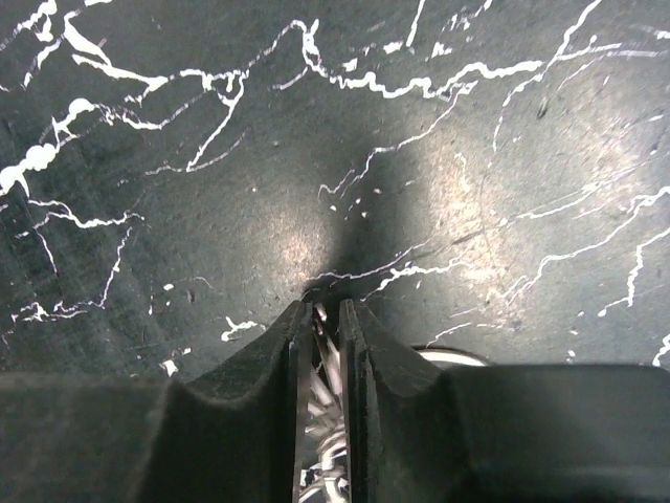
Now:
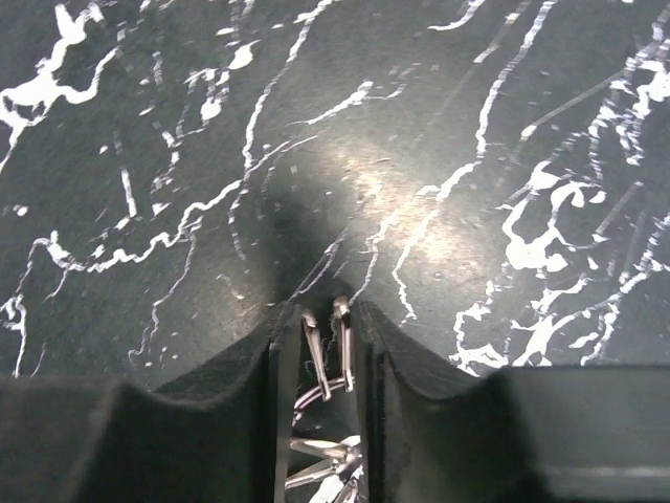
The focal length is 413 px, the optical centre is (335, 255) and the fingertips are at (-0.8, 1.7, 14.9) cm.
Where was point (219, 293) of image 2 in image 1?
[447, 173]
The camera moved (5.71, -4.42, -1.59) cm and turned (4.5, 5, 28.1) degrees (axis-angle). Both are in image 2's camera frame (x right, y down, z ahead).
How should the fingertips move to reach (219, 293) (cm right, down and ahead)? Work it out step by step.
Same point in image 1: (447, 173)
Lens distortion: small
Corrected for the turn = (447, 173) rotated by (-4.5, -5, -28.1) degrees = (367, 173)
Disparity in x = 367 - 219 = 148 px
Pixels from centre = 367 - 335 = 32 px
Depth = (focal length · move right - pixels from centre · move ahead) / disparity = (413 · 5.71 - 32 · (-1.59)) / 148 = (2358.23 - (-50.88)) / 148 = 2409.11 / 148 = 16.3 cm
Right of the camera = (x - centre x) · depth / focal length = (219 - 335) · 16.3 / 413 = -4.6 cm
Down from the camera = (y - centre y) · depth / focal length = (293 - 255) · 16.3 / 413 = 1.5 cm
From the fingertips = (right, down, depth) - fingertips = (-4.6, 1.5, 16.3) - (-0.8, 1.7, 14.9) = (-3.8, -0.2, 1.4) cm
Would the fingertips close on that exact spot? maybe
